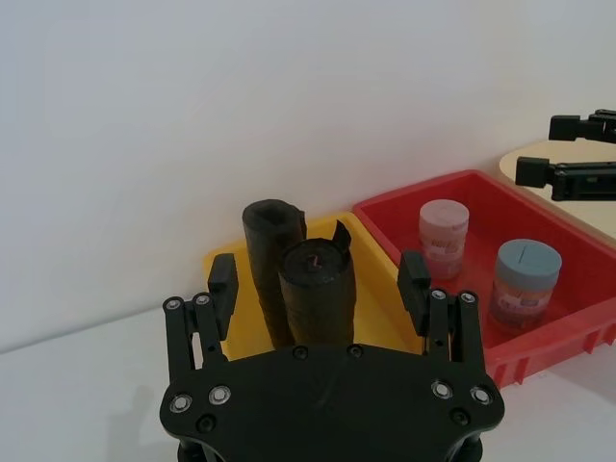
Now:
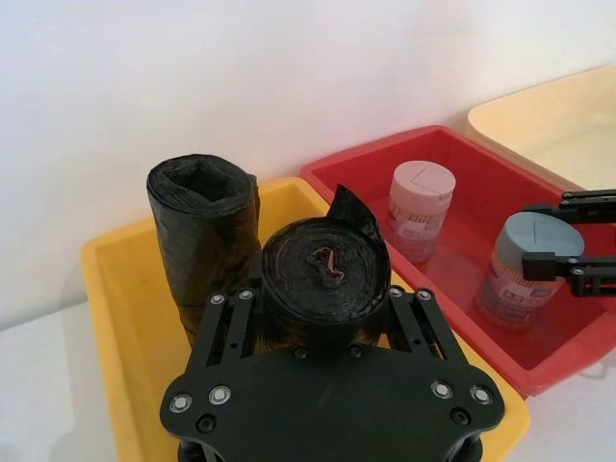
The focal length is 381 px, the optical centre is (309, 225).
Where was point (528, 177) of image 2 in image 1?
[540, 212]
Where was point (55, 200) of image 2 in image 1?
[191, 227]
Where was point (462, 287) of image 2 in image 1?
[480, 301]
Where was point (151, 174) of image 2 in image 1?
[245, 210]
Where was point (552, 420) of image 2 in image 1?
[533, 402]
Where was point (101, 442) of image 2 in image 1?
hidden
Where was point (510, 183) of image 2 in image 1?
[527, 217]
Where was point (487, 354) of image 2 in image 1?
hidden
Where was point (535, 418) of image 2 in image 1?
[518, 399]
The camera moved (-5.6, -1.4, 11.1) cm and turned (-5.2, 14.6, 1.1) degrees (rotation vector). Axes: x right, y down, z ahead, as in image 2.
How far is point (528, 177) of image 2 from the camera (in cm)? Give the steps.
Same point in image 1: (540, 212)
Lens distortion: small
Without the rotation = (540, 212) rotated by (5.2, -14.6, -1.1) degrees = (423, 177)
Disparity in x = 423 - 528 = -105 px
Pixels from centre = 423 - 309 = 114 px
Depth = (focal length * move right - pixels from centre * move ahead) / disparity = (381 * (-5.6) - 114 * 11.1) / (-105) = (-2133.6 - 1265.4) / (-105) = -3399 / (-105) = 32.4 cm
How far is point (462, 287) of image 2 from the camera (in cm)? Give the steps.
Same point in image 1: (480, 301)
Lens distortion: small
Without the rotation = (480, 301) rotated by (5.2, -14.6, -1.1) degrees = (373, 259)
Disparity in x = 373 - 462 = -89 px
Pixels from centre = 373 - 309 = 64 px
Depth = (focal length * move right - pixels from centre * move ahead) / disparity = (381 * (-5.6) - 64 * 11.1) / (-89) = (-2133.6 - 710.4) / (-89) = -2844 / (-89) = 32.0 cm
